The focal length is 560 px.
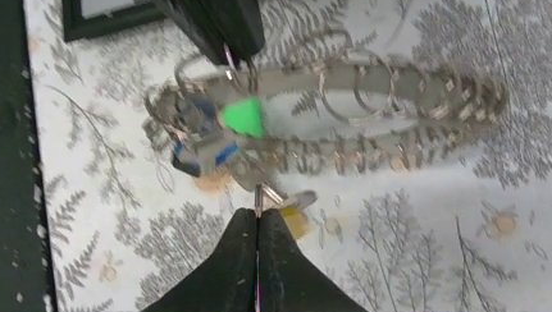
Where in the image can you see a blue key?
(197, 114)

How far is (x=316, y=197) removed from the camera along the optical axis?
325mm

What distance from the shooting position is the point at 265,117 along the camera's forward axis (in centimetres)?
34.1

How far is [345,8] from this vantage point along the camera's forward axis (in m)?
0.35

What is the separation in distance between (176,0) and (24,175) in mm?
275

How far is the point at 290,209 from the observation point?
1.063 ft

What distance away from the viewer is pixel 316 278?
96 millimetres

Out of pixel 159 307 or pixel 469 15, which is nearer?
pixel 159 307

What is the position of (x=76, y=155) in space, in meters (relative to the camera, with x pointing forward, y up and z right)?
(0.362, 0.000, -0.132)

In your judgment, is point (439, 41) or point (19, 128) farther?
point (19, 128)

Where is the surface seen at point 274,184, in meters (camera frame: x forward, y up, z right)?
(0.320, -0.017, -0.001)

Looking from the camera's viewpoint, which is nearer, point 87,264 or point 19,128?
point 87,264

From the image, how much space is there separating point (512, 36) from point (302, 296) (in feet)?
0.94

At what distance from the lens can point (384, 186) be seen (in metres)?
0.32

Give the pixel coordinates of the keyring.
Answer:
(355, 114)

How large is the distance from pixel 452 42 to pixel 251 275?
0.27m

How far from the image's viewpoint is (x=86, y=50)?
379 mm

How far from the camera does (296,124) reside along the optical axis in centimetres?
33.9

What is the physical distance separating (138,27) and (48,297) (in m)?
0.19
